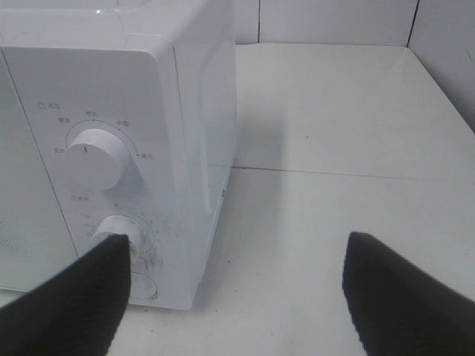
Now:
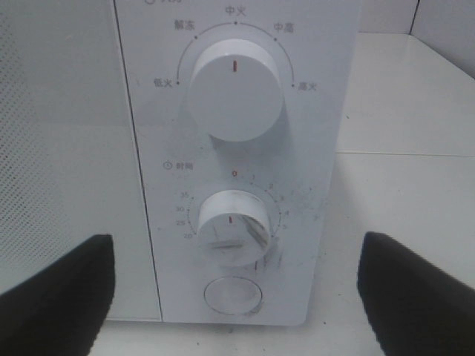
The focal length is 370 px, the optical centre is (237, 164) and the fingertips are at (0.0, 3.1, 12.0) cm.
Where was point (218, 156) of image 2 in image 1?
[102, 194]
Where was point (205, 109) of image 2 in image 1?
[75, 170]
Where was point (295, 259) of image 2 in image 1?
[171, 263]
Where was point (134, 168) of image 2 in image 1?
[53, 198]
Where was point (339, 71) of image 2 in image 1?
[164, 146]
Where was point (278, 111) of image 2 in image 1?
[119, 174]
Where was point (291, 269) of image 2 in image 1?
[171, 269]
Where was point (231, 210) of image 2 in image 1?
[109, 230]
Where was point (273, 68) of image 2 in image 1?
[112, 149]
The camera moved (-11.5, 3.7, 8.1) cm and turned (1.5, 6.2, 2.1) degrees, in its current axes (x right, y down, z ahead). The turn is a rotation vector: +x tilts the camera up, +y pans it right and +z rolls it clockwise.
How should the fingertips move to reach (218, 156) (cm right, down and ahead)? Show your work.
Same point in image 1: (102, 194)
Lens distortion: small
Corrected for the turn = (102, 194) rotated by (-1.5, -6.2, -2.1) degrees = (56, 211)
Shift in x = 56 - 218 = -162 px
Pixels from centre = 56 - 237 = -181 px
Depth = (focal length · move right - pixels from centre · move ahead) / shift = (370 · (-11.5) - (-181) · 8.1) / (-162) = (-4255 - (-1466.1)) / (-162) = -2788.9 / (-162) = 17.2 cm
Right of the camera = (x - centre x) · depth / focal length = (218 - 237) · 17.2 / 370 = -0.9 cm
Down from the camera = (y - centre y) · depth / focal length = (156 - 164) · 17.2 / 370 = -0.4 cm
From the fingertips = (right, down, depth) - fingertips = (-0.9, -0.4, 17.2) - (0.0, 3.1, 12.0) = (-0.9, -3.5, 5.2) cm
Between the fingers? no
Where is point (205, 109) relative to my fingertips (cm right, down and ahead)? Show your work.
Same point in image 1: (75, 170)
Lens distortion: small
Corrected for the turn = (75, 170) rotated by (-1.5, -6.2, -2.1) degrees = (25, 187)
Shift in x = 25 - 205 = -180 px
Pixels from centre = 25 - 237 = -212 px
Depth = (focal length · move right - pixels from centre · move ahead) / shift = (370 · (-11.5) - (-212) · 8.1) / (-180) = (-4255 - (-1717.2)) / (-180) = -2537.8 / (-180) = 14.1 cm
Right of the camera = (x - centre x) · depth / focal length = (205 - 237) · 14.1 / 370 = -1.2 cm
Down from the camera = (y - centre y) · depth / focal length = (109 - 164) · 14.1 / 370 = -2.1 cm
From the fingertips = (right, down, depth) - fingertips = (-1.2, -2.1, 14.1) - (0.0, 3.1, 12.0) = (-1.2, -5.2, 2.1) cm
Between the fingers? no
